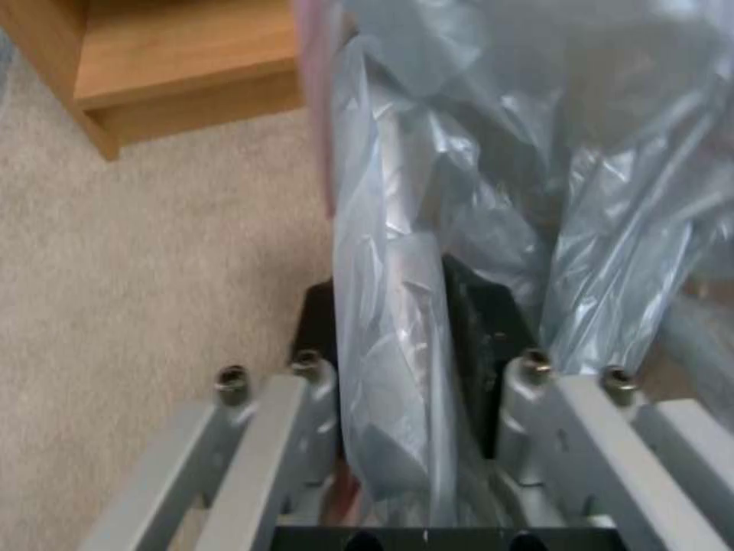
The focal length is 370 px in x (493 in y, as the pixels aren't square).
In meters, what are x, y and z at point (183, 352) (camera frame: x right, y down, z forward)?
(-0.178, 0.056, 0.361)

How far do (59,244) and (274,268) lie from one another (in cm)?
23.9

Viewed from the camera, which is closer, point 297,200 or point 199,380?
point 199,380

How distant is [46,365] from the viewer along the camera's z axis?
0.359 m

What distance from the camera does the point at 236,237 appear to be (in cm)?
39.9

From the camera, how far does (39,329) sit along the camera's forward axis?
1.218ft

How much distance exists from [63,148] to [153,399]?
277 mm

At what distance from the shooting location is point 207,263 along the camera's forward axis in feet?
1.281

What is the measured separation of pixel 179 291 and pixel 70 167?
0.198 metres

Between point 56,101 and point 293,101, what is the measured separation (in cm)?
30.8

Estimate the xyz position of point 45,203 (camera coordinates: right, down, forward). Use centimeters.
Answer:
(-36.4, -6.1, 41.9)

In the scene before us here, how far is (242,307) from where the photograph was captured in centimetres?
37.4

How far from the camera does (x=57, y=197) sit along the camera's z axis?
0.422 meters

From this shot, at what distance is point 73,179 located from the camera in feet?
1.409

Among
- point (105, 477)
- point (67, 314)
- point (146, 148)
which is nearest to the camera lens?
point (105, 477)

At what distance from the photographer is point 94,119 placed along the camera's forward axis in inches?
15.71

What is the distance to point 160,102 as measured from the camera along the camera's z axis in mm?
407

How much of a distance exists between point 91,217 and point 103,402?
0.163 m

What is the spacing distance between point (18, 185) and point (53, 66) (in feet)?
0.476

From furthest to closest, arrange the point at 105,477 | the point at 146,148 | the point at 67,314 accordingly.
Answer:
the point at 146,148 > the point at 67,314 > the point at 105,477

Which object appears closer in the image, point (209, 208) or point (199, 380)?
point (199, 380)

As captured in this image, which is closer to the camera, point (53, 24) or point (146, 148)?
point (53, 24)

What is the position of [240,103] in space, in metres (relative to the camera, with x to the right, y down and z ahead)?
(-0.145, -0.149, 0.429)
